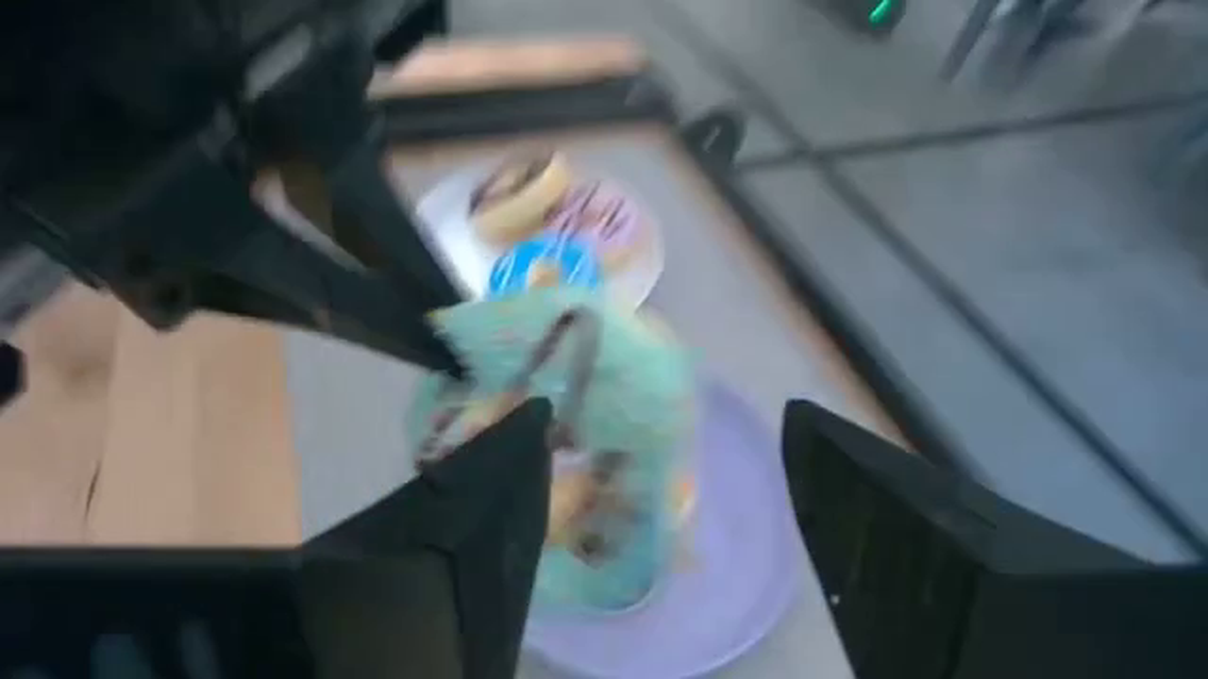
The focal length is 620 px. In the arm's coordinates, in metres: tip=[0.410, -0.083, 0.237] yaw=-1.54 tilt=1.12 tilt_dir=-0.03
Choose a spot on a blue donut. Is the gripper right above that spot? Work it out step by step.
Blue donut: at (563, 253)
Where the gripper would land: below the picture
Gap right in the picture ≈ -0.015 m
Gap up in the picture ≈ 0.282 m
Picture right, in the arm's axes = (cos(yaw), sin(yaw)) = (cos(-1.54), sin(-1.54)) = (0.031, -1.000)
Picture up, in the arm's axes = (-sin(yaw), cos(yaw)) = (1.000, 0.031)
Move = gap right × picture right + gap up × picture up = -0.015 × (0.031, -1.000) + 0.282 × (1.000, 0.031) = (0.282, 0.024) m
New position = tip + move = (0.410, -0.083) + (0.282, 0.024) = (0.692, -0.059) m
Length of the move = √(0.282² + 0.024²) = 0.283 m
Lined up (within 0.02 m)? 0.283 ≥ 0.02, so no
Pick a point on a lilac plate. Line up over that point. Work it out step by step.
Lilac plate: at (714, 606)
Where the gripper would land: below the picture
Gap right in the picture ≈ 0.079 m
Gap up in the picture ≈ 0.061 m
Picture right, in the arm's axes = (cos(yaw), sin(yaw)) = (cos(-1.54), sin(-1.54)) = (0.031, -1.000)
Picture up, in the arm's axes = (-sin(yaw), cos(yaw)) = (1.000, 0.031)
Move = gap right × picture right + gap up × picture up = 0.079 × (0.031, -1.000) + 0.061 × (1.000, 0.031) = (0.063, -0.077) m
New position = tip + move = (0.410, -0.083) + (0.063, -0.077) = (0.473, -0.160) m
Length of the move = √(0.063² + (-0.077)²) = 0.099 m
Lined up to begin with (within 0.02 m)? 0.099 ≥ 0.02, so no
